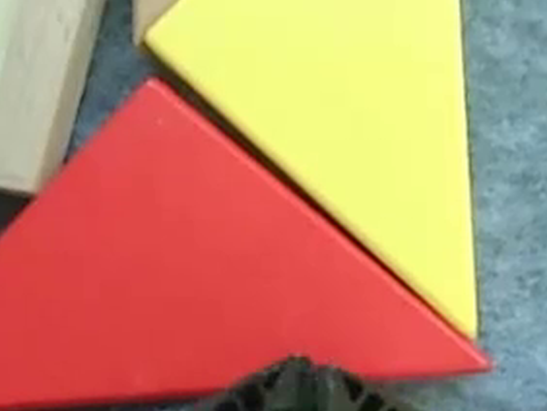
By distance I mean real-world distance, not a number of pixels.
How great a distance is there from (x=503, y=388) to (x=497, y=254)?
0.068ft

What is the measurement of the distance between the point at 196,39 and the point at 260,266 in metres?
0.04

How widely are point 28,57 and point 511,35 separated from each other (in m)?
0.08

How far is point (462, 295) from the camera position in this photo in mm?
126

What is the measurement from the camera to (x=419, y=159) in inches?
5.12

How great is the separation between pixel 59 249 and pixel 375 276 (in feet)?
0.15

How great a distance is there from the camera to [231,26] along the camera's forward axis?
0.445 ft

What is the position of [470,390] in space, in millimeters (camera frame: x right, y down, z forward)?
(30, 29, 132)

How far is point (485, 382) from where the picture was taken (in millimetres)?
132

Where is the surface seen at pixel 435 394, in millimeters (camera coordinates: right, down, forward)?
(25, 29, 133)

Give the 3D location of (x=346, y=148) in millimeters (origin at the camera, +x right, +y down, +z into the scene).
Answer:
(11, -9, 131)

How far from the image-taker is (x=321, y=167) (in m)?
0.13

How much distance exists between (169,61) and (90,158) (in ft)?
0.06

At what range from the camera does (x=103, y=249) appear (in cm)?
13.1

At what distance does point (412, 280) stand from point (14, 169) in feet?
0.20

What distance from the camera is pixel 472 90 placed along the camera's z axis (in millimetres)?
140

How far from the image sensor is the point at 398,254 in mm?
128

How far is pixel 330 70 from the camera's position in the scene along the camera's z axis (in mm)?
133
